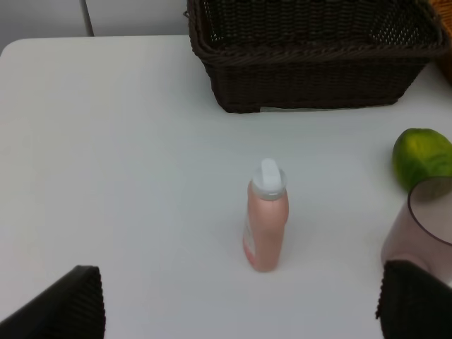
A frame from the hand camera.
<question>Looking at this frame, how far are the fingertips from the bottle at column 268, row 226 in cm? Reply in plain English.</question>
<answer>The distance from the fingertips to the bottle at column 268, row 226 is 22.3 cm.</answer>
